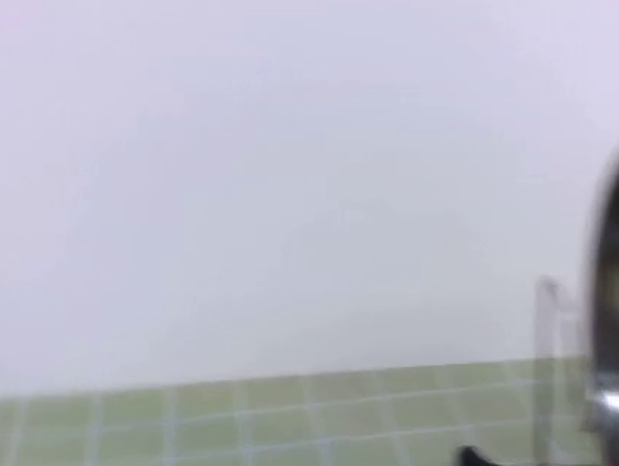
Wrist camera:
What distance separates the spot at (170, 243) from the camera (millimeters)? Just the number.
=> 583
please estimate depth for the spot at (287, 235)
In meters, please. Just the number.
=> 0.588
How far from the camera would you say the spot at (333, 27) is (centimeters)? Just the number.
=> 52.3
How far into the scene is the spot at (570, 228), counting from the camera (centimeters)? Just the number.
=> 60.0
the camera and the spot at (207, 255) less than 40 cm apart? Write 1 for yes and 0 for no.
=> 0
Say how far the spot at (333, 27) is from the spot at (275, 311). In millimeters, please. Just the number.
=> 200
